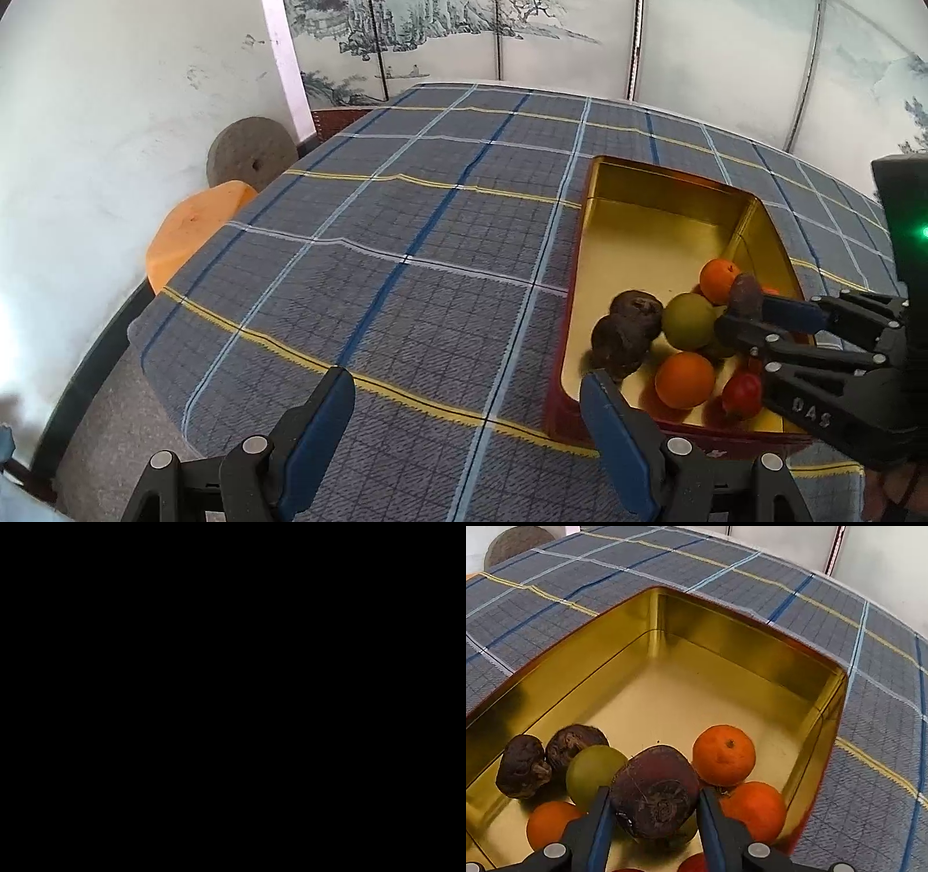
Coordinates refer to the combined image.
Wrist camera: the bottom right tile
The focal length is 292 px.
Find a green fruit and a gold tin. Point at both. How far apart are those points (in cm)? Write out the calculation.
Green fruit: at (591, 773), depth ≈ 13.7 cm
Gold tin: at (732, 626), depth ≈ 21.6 cm
Gap in the image plane ≈ 13.6 cm
Depth gap = 21.6 - 13.7 = 7.9 cm
Straight-line distance = sqrt(gap in the image plane^2 + depth gap^2) = sqrt(13.6^2 + 7.9^2) = 15.7 cm
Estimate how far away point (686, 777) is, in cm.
10.7
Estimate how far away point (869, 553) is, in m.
0.509
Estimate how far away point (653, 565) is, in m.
0.369
